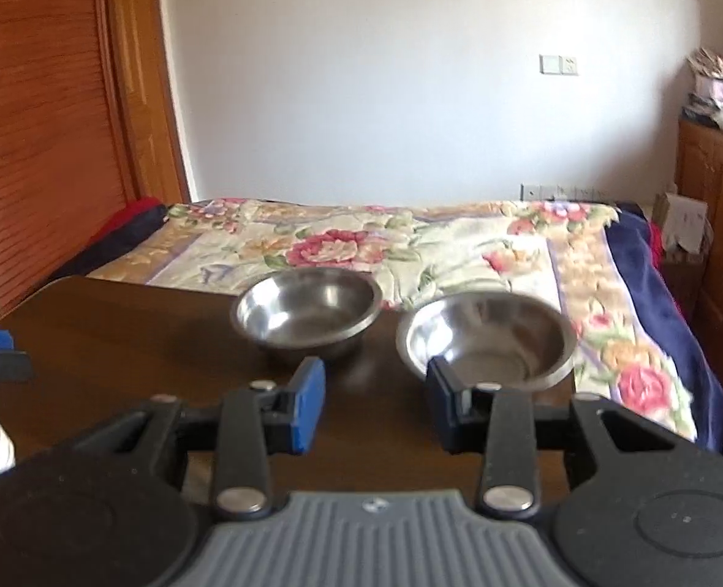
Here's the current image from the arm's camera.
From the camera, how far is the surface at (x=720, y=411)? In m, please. 0.55
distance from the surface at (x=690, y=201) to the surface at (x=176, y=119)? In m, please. 2.51
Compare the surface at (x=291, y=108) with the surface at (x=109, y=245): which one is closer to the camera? surface at (x=109, y=245)
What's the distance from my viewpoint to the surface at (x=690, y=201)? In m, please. 1.45
